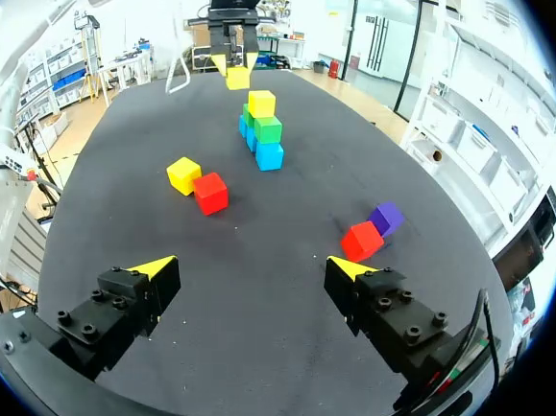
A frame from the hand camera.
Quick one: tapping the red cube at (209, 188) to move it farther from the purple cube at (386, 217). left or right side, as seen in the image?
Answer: right
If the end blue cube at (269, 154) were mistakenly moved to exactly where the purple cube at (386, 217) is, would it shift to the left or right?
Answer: right
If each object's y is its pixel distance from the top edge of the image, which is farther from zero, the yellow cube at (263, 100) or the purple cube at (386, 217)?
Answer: the purple cube
